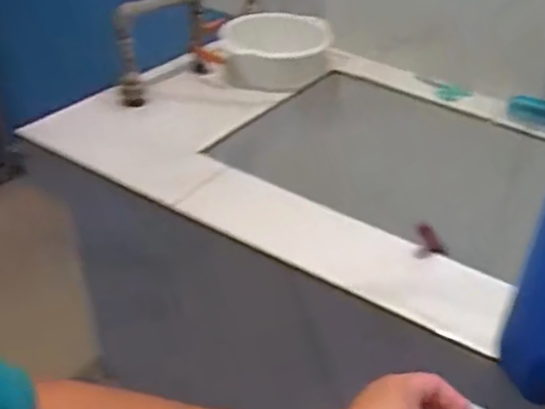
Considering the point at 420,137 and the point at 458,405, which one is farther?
the point at 420,137

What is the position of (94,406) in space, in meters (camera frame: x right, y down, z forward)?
(-0.117, 0.134, 0.431)

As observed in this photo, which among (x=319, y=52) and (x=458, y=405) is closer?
(x=458, y=405)

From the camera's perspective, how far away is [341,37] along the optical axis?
1442 millimetres

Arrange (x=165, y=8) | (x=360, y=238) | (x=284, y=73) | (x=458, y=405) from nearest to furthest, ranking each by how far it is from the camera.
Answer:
1. (x=458, y=405)
2. (x=360, y=238)
3. (x=165, y=8)
4. (x=284, y=73)

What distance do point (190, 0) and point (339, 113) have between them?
0.329 meters

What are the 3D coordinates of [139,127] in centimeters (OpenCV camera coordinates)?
(-22.9, -13.3, 114.6)

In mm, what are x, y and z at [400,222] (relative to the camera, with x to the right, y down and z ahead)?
(265, 37, 1292)

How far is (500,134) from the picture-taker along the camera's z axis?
1.174 metres

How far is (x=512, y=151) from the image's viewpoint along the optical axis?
1.192 m

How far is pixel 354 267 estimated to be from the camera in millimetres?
841

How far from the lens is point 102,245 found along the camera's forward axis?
3.954ft

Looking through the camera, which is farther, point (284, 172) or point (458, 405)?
point (284, 172)

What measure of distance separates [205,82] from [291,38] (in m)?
0.192

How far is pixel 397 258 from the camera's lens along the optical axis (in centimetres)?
84.0

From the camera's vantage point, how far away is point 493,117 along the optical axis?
3.785 ft

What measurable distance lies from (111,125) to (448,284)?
66.2 cm

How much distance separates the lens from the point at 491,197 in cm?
125.1

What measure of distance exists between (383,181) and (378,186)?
1.5cm

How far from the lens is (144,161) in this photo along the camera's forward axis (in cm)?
101.0

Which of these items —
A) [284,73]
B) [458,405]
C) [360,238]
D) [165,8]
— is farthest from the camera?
[284,73]

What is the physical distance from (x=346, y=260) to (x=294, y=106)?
0.427 metres

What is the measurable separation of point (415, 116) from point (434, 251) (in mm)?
423
